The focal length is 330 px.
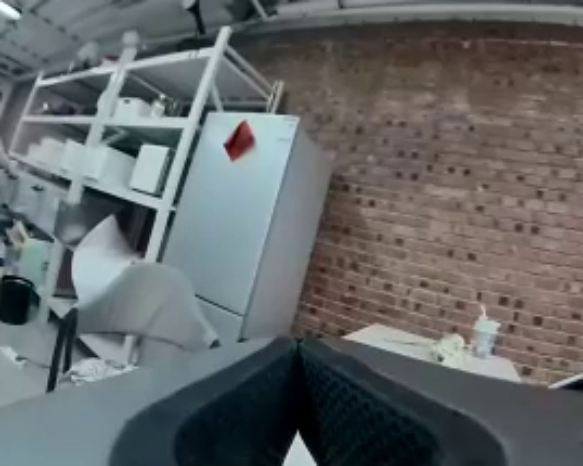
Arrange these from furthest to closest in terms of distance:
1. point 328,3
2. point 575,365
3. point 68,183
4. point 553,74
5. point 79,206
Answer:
point 68,183
point 79,206
point 328,3
point 553,74
point 575,365

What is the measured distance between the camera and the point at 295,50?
2.12 metres

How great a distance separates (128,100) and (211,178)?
101.7 cm

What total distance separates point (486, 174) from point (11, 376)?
2538mm

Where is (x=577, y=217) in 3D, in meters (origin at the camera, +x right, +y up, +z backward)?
(1.357, 0.025, -1.275)

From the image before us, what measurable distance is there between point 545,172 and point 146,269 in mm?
1849

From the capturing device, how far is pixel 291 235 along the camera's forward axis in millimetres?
1519

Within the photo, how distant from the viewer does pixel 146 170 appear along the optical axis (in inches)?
65.50

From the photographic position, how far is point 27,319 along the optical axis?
6.073 ft

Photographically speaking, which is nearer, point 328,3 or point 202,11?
point 328,3

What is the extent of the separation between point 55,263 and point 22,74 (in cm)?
574.1

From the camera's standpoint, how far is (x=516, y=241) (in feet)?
4.59

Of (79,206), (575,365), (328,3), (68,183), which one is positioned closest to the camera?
(575,365)

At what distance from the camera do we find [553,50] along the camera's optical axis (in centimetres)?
135.2

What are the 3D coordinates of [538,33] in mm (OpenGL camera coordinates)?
(1436, 1094, -1392)

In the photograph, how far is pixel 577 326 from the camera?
1232 millimetres

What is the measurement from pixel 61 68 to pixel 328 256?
17.688 feet

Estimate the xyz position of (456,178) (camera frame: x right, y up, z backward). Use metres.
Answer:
(0.847, 0.261, -1.561)

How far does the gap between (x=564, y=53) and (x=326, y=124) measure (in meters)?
1.48

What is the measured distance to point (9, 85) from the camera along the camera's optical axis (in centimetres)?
502.1

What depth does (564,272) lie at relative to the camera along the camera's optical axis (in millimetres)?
1285

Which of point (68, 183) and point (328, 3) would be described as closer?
point (328, 3)

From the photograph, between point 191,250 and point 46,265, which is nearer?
point 191,250
